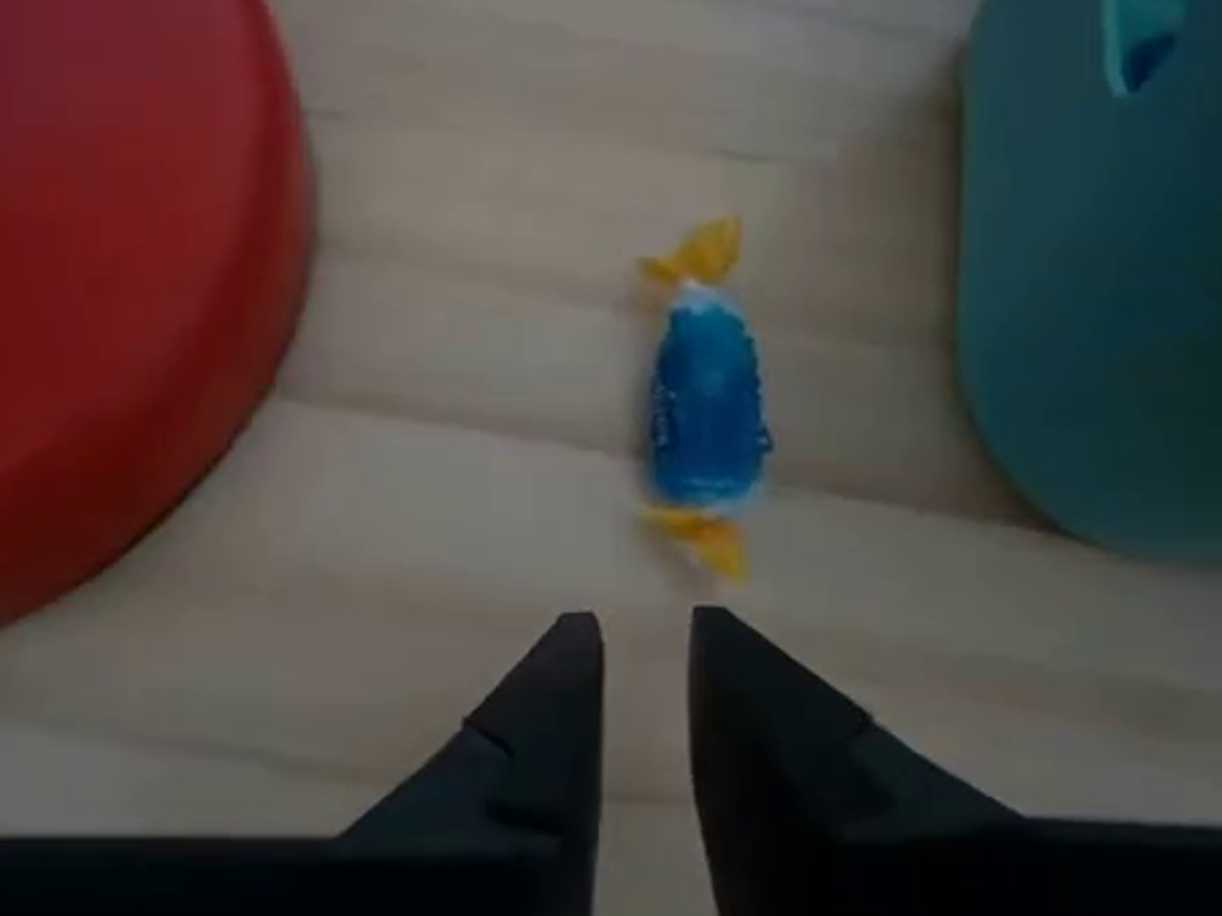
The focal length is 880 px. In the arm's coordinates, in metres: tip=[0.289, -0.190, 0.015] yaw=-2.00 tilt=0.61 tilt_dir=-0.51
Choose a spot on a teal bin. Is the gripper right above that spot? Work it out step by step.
Teal bin: at (1180, 331)
Going straight down, the gripper lands at: (599, 651)
Gap right in the image ≈ 0.064 m
Gap up in the image ≈ 0.034 m
Image right, in the arm's axes = (cos(yaw), sin(yaw)) = (cos(-2.00), sin(-2.00)) = (-0.416, -0.909)
Image up, in the arm's axes = (-sin(yaw), cos(yaw)) = (0.909, -0.416)
Move = gap right × image right + gap up × image up = 0.064 × (-0.416, -0.909) + 0.034 × (0.909, -0.416) = (0.004, -0.072) m
Target = tip + move = (0.289, -0.190) + (0.004, -0.072) = (0.293, -0.262) m
Length of the move = √(0.004² + (-0.072)²) = 0.072 m
Lined up (within 0.02 m)? 0.072 ≥ 0.02, so no
